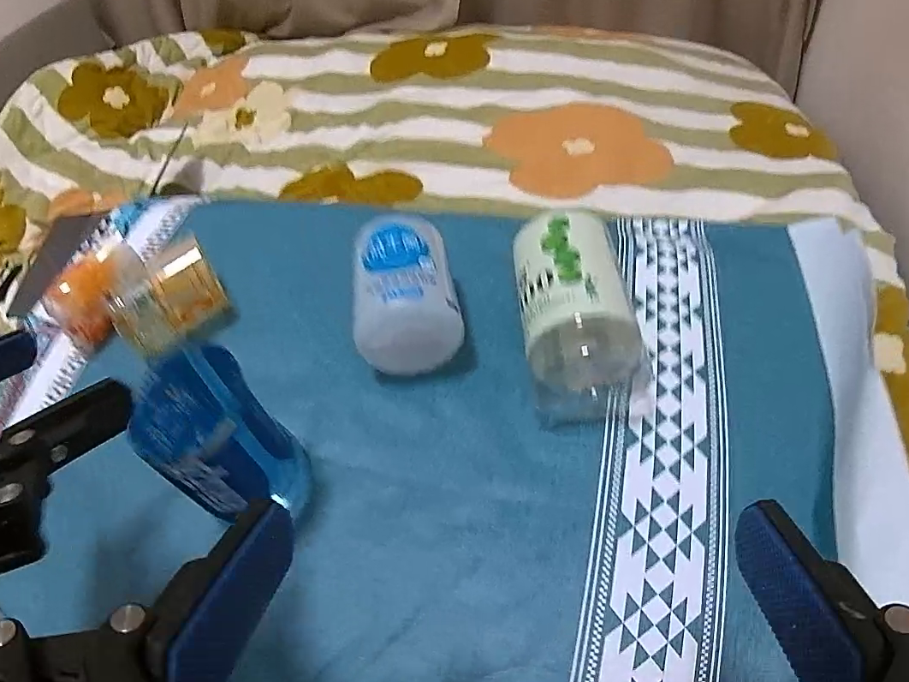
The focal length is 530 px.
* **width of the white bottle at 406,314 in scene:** 2 inches
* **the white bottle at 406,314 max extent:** 4 inches
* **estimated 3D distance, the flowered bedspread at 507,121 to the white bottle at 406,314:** 26 inches
